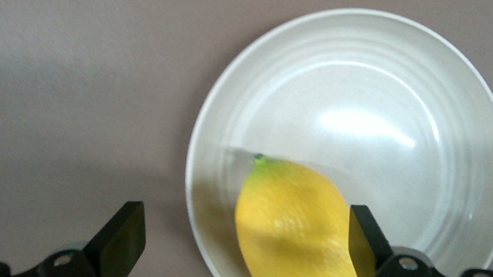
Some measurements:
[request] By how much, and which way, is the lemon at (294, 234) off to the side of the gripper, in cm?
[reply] Something like 2.2 centimeters right.
